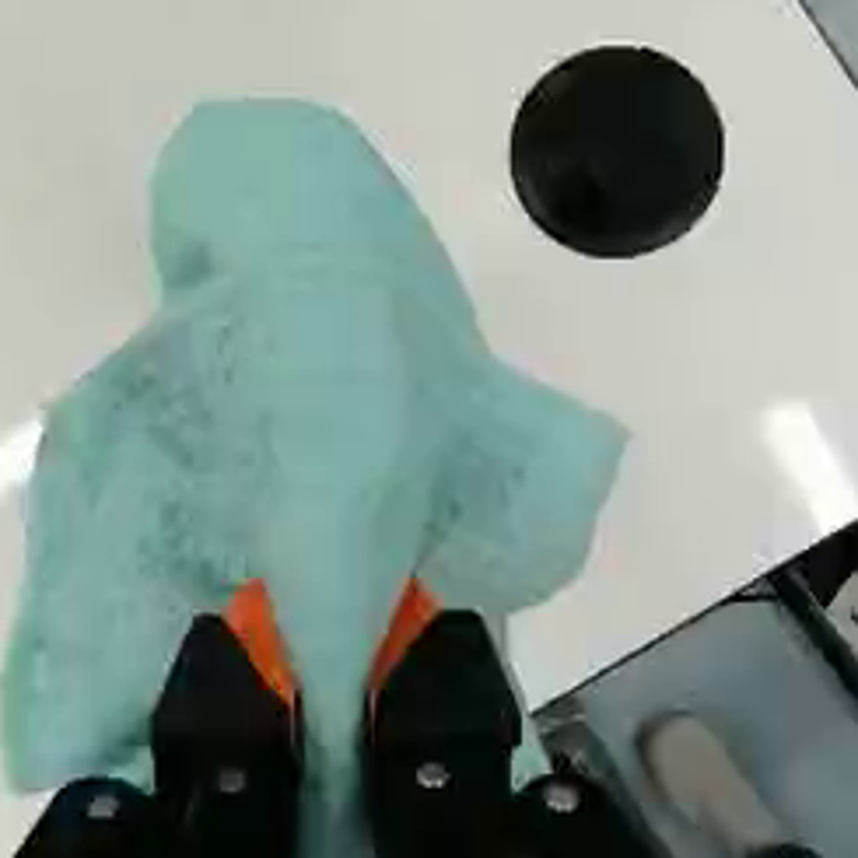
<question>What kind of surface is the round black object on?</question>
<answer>A smooth, pale tabletop</answer>
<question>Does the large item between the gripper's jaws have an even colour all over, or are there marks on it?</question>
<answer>It is mostly one pale blue-green colour, with patches of darker, mottled marks.</answer>
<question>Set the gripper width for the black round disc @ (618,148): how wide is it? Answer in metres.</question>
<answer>0.088 meters</answer>
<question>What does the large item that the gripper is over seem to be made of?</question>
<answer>Thin, soft fabric</answer>
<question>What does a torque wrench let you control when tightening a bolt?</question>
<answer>How much turning force is applied</answer>
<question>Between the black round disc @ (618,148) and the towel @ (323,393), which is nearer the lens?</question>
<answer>the towel</answer>
